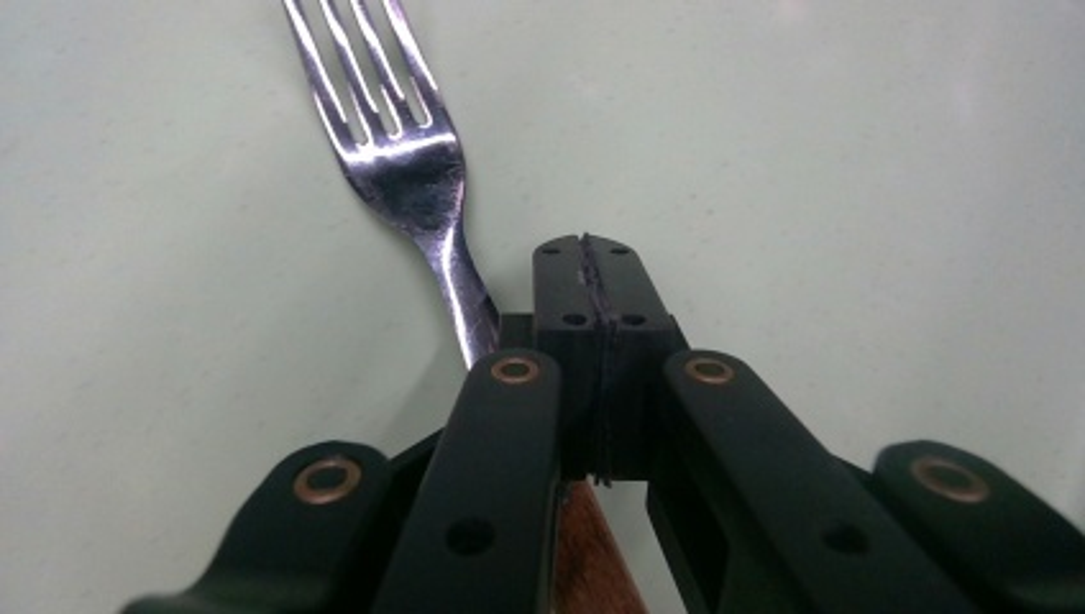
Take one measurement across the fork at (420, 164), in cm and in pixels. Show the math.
Real span ≈ 2.3 cm
Edge pixels: (357, 192), (460, 148)
Span in the image = √((460 − 357)² + (192 − 148)²) = 112 px
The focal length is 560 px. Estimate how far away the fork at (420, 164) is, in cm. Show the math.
Depth = focal length × real span ÷ span in the image = 560 × 2.3 ÷ 112 = 11.5 cm
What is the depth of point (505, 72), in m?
0.122
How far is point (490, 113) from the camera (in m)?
0.119
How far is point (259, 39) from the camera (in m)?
0.116
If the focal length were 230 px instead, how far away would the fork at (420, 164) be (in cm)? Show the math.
Depth = focal length × real span ÷ span in the image = 230 × 2.3 ÷ 112 = 4.7 cm
